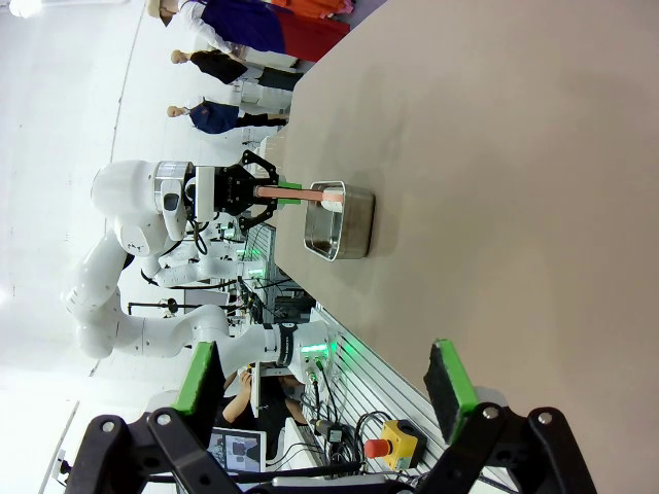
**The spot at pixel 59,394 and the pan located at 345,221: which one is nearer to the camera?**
pan located at 345,221

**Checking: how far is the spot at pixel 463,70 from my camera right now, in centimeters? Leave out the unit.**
38.4

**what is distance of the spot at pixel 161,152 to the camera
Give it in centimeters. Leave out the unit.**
368.5

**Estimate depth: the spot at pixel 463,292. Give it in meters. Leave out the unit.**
0.377

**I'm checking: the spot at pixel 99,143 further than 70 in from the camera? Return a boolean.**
True

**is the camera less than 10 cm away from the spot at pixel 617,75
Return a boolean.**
False

